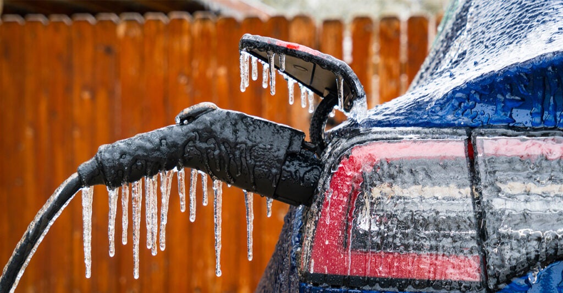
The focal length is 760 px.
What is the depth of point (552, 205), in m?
0.614
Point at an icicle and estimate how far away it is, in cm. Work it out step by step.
Pixel: (217, 223)
Endpoints: (217, 180), (217, 276)
Span in pixels = 276 - 180 = 96 px
Actual span ≈ 9.5 cm
Depth = focal length * actual span / span in pixels = 760 * 9.5 / 96 = 75.2 cm
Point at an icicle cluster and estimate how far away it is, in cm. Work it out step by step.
Pixel: (164, 210)
Endpoints: (83, 218), (271, 203)
Span in pixels = sqrt((271 - 83)^2 + (218 - 203)^2) = 189 px
Actual span ≈ 18.6 cm
Depth = focal length * actual span / span in pixels = 760 * 18.6 / 189 = 74.8 cm
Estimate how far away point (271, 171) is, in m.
0.669
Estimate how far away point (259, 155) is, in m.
0.668
